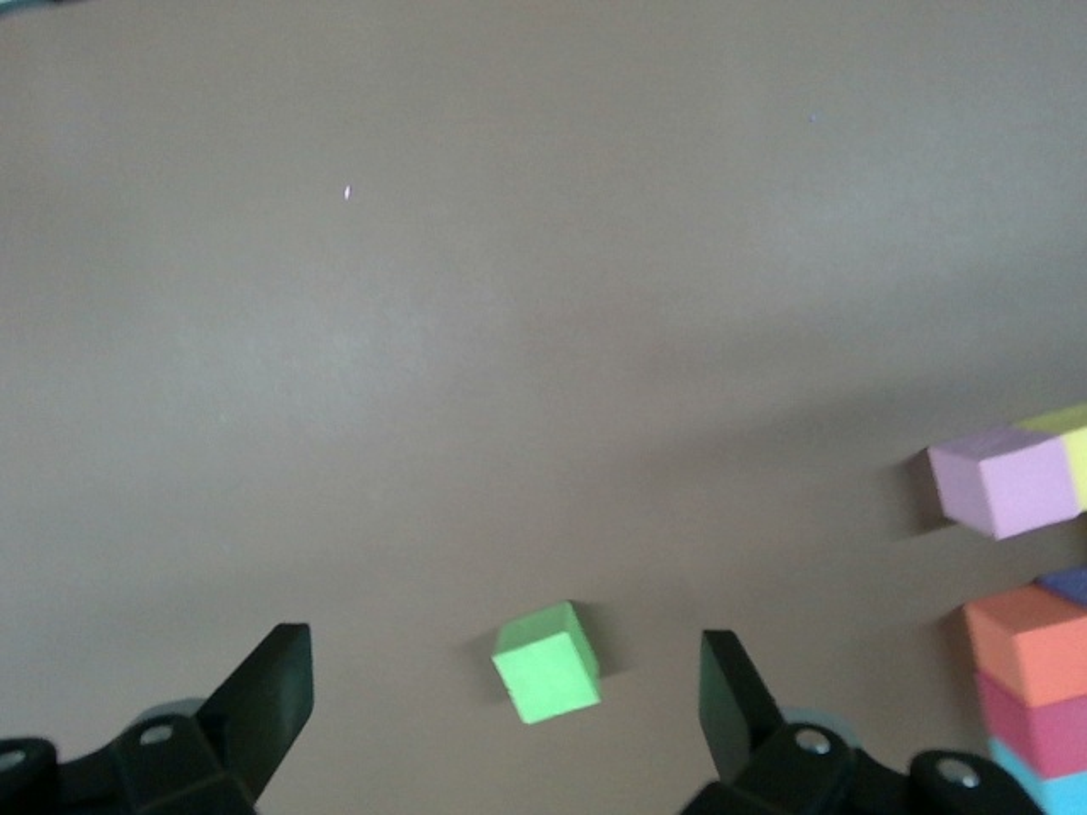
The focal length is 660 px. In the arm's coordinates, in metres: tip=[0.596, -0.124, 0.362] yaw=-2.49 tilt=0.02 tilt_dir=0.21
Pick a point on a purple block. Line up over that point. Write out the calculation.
Purple block: pixel (1002, 476)
Spot straight below the gripper: (547, 457)
Gap right in the picture ≈ 0.323 m
Gap up in the picture ≈ -0.010 m
Picture right, in the arm's axes = (cos(yaw), sin(yaw)) = (cos(-2.49), sin(-2.49)) = (-0.795, -0.606)
Picture up, in the arm's axes = (-sin(yaw), cos(yaw)) = (0.606, -0.795)
Move = gap right × picture right + gap up × picture up = 0.323 × (-0.795, -0.606) + (-0.010) × (0.606, -0.795) = (-0.263, -0.188) m
New position = tip + move = (0.596, -0.124) + (-0.263, -0.188) = (0.333, -0.312) m
Distance to move = √((-0.263)² + (-0.188)²) = 0.323 m
Lined up before the move (within 0.02 m)? 0.323 ≥ 0.02, so no
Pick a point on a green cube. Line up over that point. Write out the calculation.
Green cube: pixel (546, 661)
Spot straight below the gripper: (547, 457)
Gap right in the picture ≈ -0.002 m
Gap up in the picture ≈ -0.144 m
Picture right, in the arm's axes = (cos(yaw), sin(yaw)) = (cos(-2.49), sin(-2.49)) = (-0.795, -0.606)
Picture up, in the arm's axes = (-sin(yaw), cos(yaw)) = (0.606, -0.795)
Move = gap right × picture right + gap up × picture up = -0.002 × (-0.795, -0.606) + (-0.144) × (0.606, -0.795) = (-0.086, 0.116) m
New position = tip + move = (0.596, -0.124) + (-0.086, 0.116) = (0.510, -0.008) m
Distance to move = √((-0.086)² + 0.116²) = 0.144 m
Lined up before the move (within 0.02 m)? 0.144 ≥ 0.02, so no
